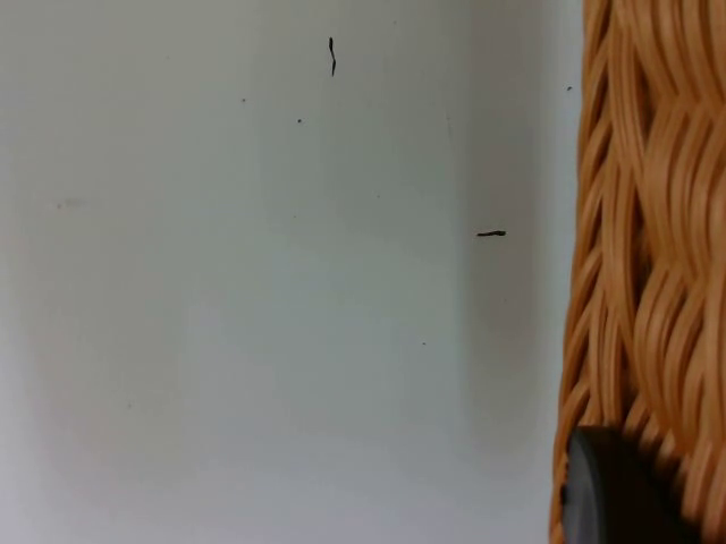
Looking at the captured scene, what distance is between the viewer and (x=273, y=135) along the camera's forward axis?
0.259 metres

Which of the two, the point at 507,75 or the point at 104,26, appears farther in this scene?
the point at 507,75

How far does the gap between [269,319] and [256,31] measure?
0.106m

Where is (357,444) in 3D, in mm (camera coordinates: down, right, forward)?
(68, -4, 295)

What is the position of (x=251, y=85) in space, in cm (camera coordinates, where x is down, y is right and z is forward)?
(-7.2, -4.2, 25.3)

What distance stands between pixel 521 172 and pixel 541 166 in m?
0.011

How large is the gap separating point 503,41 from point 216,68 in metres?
0.120

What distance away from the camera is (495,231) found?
300mm

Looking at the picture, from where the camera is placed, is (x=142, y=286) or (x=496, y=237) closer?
(x=142, y=286)

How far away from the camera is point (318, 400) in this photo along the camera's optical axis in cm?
28.3

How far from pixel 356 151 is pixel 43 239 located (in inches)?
4.57

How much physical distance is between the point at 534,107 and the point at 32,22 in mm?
195

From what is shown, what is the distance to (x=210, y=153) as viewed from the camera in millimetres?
253

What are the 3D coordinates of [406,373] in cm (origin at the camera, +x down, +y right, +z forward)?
(3.8, 1.7, 29.6)

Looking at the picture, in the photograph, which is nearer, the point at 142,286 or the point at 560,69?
the point at 142,286

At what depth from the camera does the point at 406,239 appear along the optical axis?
28.4 cm

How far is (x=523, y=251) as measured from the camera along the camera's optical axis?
1.021ft

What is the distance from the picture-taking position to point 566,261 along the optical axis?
0.315m

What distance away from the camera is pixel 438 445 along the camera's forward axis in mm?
311

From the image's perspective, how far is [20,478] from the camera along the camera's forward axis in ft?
0.809

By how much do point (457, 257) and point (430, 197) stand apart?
0.096ft
